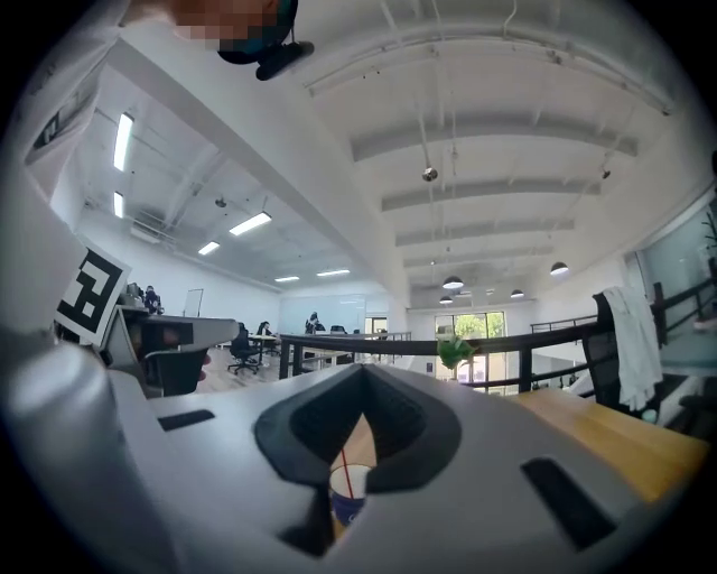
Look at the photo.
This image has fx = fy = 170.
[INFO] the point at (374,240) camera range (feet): 10.0
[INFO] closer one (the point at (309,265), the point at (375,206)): point at (375,206)
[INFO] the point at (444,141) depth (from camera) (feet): 5.7
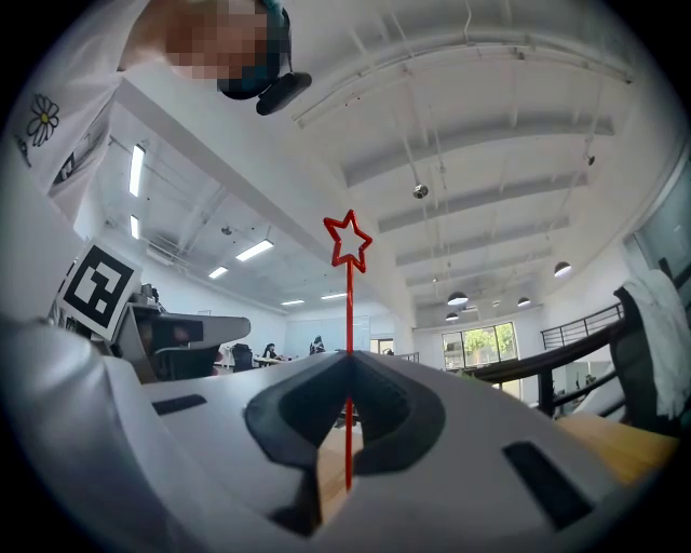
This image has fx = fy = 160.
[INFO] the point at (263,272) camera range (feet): 18.5
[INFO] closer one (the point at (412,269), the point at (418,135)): point at (418,135)
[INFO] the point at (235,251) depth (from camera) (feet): 14.2
